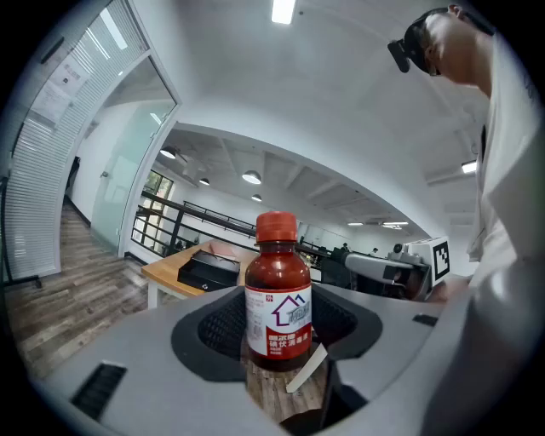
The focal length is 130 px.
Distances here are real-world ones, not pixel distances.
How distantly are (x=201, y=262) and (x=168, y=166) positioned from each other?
640.6 cm

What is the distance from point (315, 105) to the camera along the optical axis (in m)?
1.72

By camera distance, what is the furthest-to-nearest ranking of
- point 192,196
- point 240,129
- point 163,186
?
point 192,196, point 163,186, point 240,129

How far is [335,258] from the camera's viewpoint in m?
1.37

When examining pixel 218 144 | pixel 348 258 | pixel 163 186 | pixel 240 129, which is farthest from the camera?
pixel 163 186

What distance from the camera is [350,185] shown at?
1855 millimetres

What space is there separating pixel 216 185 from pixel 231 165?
2059 millimetres

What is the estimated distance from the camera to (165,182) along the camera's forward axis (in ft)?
17.69

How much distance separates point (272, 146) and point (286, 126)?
0.43 meters

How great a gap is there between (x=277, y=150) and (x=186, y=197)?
7.60 m

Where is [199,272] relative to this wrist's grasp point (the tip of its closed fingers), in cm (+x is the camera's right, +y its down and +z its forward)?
(-36.1, 19.8, 42.3)

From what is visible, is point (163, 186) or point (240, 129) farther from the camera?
point (163, 186)

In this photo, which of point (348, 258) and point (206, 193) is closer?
point (348, 258)

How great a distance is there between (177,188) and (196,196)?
1216 millimetres

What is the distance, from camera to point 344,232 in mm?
7676

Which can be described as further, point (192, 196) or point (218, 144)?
point (192, 196)

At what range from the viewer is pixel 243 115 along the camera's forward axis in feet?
5.24

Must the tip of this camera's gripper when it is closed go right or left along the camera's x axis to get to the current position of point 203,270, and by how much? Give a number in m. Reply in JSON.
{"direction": "left", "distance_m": 0.347}

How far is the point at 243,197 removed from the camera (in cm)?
748.9

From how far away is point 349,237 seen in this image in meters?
7.74

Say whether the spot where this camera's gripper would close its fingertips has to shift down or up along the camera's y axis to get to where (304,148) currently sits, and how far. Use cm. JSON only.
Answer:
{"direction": "up", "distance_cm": 106.8}

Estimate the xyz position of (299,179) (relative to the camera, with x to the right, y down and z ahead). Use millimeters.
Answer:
(1100, -1804, 5474)

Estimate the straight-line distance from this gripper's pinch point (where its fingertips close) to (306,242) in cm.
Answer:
777.6

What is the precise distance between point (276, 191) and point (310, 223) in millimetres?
2831

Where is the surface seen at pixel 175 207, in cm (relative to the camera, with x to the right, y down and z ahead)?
(-133.1, -17.1, 148.3)

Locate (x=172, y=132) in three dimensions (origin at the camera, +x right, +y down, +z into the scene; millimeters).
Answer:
(-3827, -3296, 3500)

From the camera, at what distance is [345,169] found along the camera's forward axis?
1714mm
